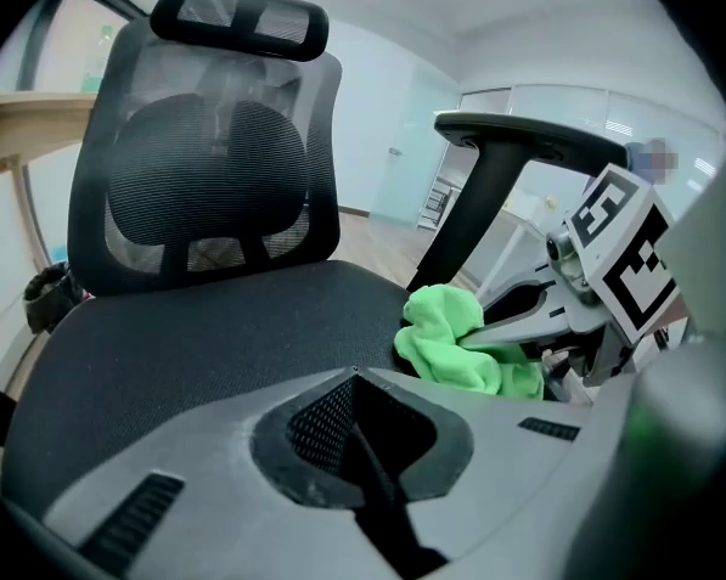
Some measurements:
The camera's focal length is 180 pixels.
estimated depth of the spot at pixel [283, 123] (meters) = 0.243
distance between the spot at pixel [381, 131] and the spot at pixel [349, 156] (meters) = 0.527
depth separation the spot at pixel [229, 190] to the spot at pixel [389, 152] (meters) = 1.850
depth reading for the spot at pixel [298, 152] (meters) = 0.273
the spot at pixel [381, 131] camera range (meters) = 1.879
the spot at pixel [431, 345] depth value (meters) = 0.147
